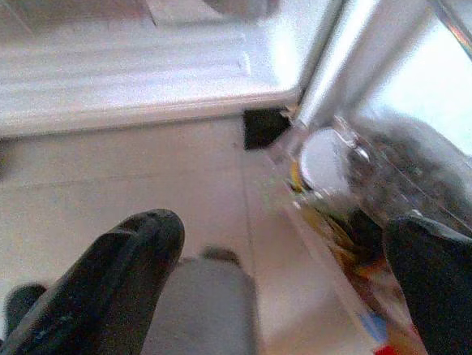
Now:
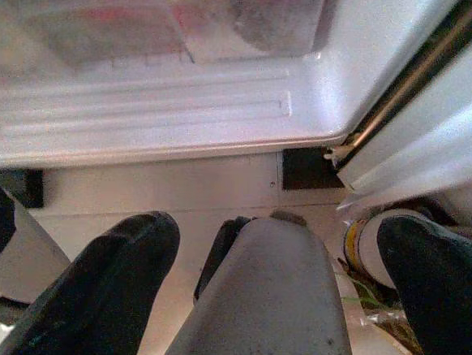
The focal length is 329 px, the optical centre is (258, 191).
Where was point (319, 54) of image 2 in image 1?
[271, 16]
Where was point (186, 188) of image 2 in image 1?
[151, 152]
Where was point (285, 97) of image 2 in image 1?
[242, 58]
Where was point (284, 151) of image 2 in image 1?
[244, 113]
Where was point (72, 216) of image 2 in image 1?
[32, 187]
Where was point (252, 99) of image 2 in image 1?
[212, 60]
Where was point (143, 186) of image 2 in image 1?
[108, 153]
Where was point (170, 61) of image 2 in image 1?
[133, 24]
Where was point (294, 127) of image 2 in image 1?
[252, 84]
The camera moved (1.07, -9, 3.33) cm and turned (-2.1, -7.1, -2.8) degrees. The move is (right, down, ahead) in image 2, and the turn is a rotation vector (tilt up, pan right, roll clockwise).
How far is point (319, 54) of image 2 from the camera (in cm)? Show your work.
Match in image 1: (271, 16)
Lens distortion: small
With the camera's turn undone = (271, 16) rotated by (2.1, 7.1, 2.8) degrees = (322, -1)
Shift in y = -1 - 54 = -55 px
Pixels from centre = -1 - 191 = -192 px
Depth = (focal length * move down - pixels from centre * move ahead) / shift = (329 * (-9) - (-192) * 3.33) / (-55) = (-2961 - (-639.36)) / (-55) = -2321.64 / (-55) = 42.2 cm
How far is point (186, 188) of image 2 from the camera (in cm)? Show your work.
Match in image 1: (151, 152)
Lens distortion: small
With the camera's turn undone = (151, 152) rotated by (2.1, 7.1, 2.8) degrees = (196, 137)
Shift in y = 137 - 188 = -51 px
Pixels from centre = 137 - 191 = -54 px
Depth = (focal length * move down - pixels from centre * move ahead) / shift = (329 * (-9) - (-54) * 3.33) / (-51) = (-2961 - (-179.82)) / (-51) = -2781.18 / (-51) = 54.5 cm
